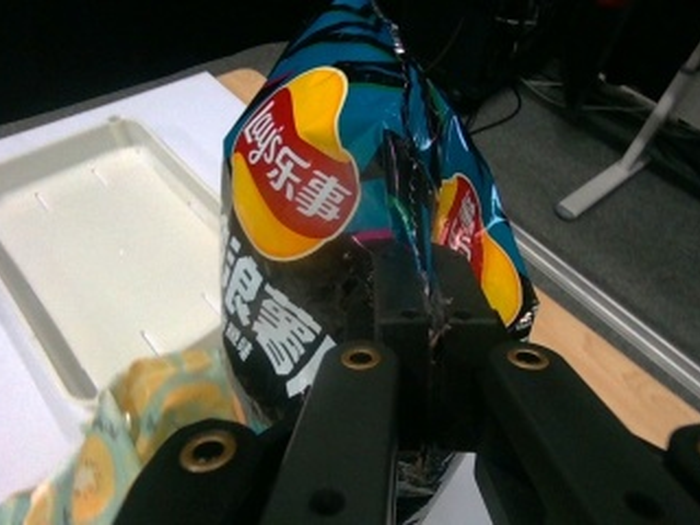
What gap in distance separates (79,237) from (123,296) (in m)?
0.10

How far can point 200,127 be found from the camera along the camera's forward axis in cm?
62.7

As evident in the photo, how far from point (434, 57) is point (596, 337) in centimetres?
136.9

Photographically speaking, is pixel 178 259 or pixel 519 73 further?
pixel 519 73

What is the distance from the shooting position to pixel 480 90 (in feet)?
5.64

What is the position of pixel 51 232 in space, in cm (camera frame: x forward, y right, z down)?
(50.4, -30.9, -3.1)

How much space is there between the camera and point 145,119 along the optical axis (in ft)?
2.07

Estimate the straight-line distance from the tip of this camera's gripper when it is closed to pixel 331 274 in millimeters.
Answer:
19

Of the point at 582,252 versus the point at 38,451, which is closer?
the point at 38,451

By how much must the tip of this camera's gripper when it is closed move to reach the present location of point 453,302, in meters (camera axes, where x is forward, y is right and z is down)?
(-0.026, 0.006, 0.001)

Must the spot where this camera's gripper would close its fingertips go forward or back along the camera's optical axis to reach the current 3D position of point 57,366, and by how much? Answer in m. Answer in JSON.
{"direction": "forward", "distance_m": 0.285}

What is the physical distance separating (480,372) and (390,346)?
0.01m

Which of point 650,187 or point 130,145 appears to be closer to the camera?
point 130,145

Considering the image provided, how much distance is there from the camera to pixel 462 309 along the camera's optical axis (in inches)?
3.27

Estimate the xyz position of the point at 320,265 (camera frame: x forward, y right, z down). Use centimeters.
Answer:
(11.8, -0.7, 0.1)

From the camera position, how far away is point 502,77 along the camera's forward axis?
1839 mm

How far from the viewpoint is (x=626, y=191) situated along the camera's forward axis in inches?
61.01

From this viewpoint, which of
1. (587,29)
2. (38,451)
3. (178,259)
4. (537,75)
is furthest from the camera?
(537,75)

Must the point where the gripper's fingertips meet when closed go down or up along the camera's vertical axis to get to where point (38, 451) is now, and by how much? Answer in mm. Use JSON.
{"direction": "down", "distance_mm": 140}

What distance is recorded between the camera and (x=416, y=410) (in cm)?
8.1

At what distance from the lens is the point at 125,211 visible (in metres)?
0.53

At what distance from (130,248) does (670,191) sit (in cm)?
170.9

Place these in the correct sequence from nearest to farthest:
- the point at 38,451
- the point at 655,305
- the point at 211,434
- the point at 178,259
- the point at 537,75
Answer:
the point at 211,434 → the point at 38,451 → the point at 178,259 → the point at 655,305 → the point at 537,75

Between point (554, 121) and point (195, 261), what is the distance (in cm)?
167.3

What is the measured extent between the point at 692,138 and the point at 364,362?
2.16m

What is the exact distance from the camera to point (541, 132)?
1.73 m

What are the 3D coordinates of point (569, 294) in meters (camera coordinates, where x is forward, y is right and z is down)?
(1.253, 0.592, 0.085)
